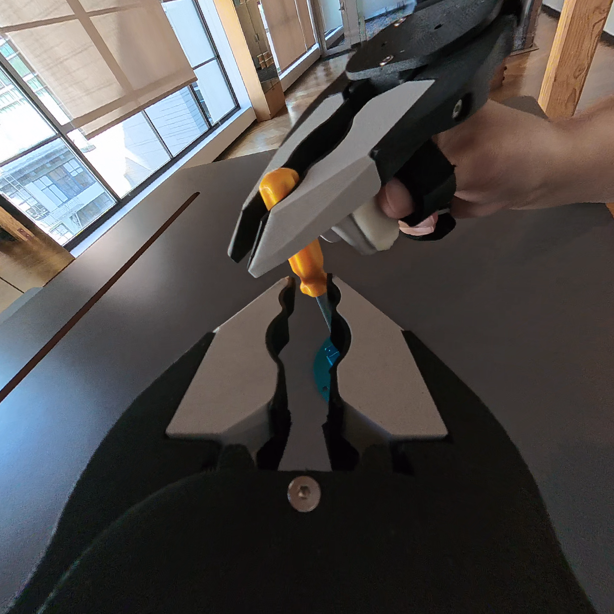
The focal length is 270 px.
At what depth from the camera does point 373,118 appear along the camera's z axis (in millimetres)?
107

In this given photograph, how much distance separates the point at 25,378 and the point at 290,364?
1.086 ft

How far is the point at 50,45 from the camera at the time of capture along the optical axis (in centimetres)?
281.8

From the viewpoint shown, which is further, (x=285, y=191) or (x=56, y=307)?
(x=56, y=307)

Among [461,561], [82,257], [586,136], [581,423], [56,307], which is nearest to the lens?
[461,561]

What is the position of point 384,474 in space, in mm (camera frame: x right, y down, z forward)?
(15, 32, 53)

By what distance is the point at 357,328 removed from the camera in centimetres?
9.6

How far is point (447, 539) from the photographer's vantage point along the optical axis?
44 mm

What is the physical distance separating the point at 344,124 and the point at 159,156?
4.974 meters

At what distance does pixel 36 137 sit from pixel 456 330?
424.2cm

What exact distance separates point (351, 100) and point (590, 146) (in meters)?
0.166

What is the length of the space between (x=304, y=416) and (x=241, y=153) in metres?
5.236

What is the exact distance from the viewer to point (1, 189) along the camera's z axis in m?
2.656

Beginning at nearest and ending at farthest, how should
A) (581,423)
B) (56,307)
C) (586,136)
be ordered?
(581,423) → (586,136) → (56,307)

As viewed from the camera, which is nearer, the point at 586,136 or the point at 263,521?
the point at 263,521

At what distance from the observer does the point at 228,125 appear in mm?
4850

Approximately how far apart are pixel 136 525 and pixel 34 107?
431.6 centimetres

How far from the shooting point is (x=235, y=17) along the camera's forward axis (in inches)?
175.55

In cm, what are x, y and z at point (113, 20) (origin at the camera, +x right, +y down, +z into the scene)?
(-229.5, -342.9, 326.2)

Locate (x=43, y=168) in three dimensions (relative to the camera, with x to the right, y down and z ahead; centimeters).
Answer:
(-276.4, -146.7, 292.6)

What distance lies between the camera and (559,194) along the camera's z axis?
0.187 m

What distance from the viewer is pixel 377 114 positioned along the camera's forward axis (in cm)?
10.7

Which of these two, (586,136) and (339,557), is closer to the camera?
(339,557)
